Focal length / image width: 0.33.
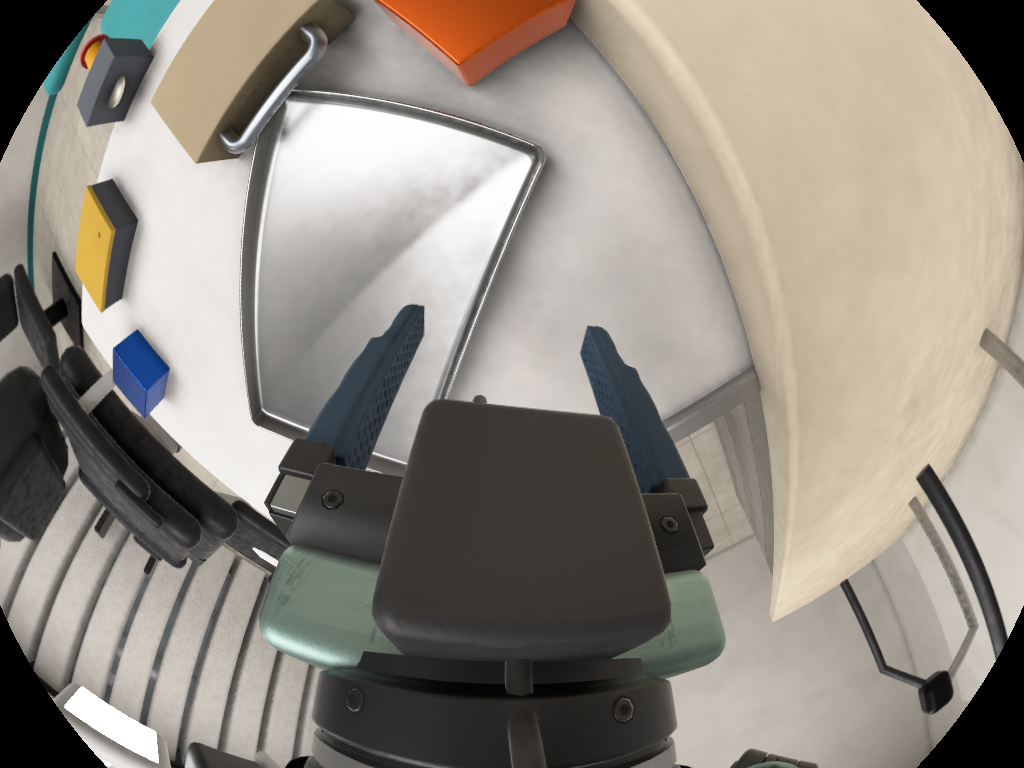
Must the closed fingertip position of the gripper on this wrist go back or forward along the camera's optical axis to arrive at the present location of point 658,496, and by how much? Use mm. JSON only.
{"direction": "back", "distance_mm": 100}

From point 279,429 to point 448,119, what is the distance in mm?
329

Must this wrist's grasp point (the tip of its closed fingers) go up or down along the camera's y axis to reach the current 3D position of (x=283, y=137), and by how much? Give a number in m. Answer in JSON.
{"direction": "up", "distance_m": 0.151}

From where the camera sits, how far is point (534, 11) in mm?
93

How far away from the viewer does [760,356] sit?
0.236 meters

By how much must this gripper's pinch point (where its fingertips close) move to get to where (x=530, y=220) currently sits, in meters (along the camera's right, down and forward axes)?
(0.016, -0.082, 0.041)

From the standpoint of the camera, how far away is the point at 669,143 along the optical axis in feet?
0.525

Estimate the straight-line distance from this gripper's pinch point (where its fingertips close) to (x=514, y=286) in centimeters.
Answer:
8.1

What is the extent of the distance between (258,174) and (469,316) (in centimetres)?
20.2

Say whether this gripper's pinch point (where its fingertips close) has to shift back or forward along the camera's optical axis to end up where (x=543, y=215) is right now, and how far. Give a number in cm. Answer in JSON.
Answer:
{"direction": "forward", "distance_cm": 3.9}

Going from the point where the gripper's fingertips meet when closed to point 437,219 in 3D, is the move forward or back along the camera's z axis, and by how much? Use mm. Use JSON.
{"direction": "forward", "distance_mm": 37}

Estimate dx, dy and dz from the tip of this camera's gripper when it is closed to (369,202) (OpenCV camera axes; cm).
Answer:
(-9.4, -9.7, 2.7)

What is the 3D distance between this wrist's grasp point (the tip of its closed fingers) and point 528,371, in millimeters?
113

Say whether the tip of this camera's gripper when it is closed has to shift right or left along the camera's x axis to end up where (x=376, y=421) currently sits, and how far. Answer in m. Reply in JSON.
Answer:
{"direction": "left", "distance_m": 0.039}

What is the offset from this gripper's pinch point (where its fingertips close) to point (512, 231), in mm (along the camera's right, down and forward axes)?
(4, -66, 26)

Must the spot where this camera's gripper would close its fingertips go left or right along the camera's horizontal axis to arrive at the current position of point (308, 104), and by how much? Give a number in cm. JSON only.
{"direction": "left", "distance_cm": 13.8}

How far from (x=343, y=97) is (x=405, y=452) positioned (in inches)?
12.44

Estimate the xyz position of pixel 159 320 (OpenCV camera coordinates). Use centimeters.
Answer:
(-41.2, -7.4, 23.2)

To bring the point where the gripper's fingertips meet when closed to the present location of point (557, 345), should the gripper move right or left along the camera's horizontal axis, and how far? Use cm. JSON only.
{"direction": "right", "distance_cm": 4.0}

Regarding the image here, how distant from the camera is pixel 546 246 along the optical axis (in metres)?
0.218
